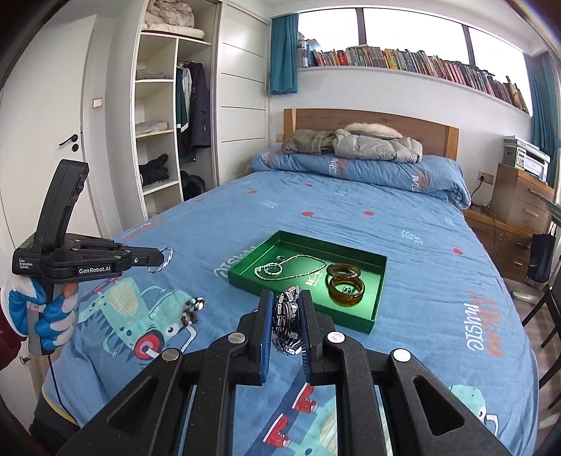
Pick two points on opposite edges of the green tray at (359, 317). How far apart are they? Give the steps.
Actual size: about 31.1 cm
Edge pixels: (244, 257), (380, 296)
Apparent size = sqrt((380 - 244)^2 + (296 - 257)^2) = 141 px
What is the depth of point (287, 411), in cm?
21.9
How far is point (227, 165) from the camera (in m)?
1.690
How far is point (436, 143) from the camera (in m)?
1.295
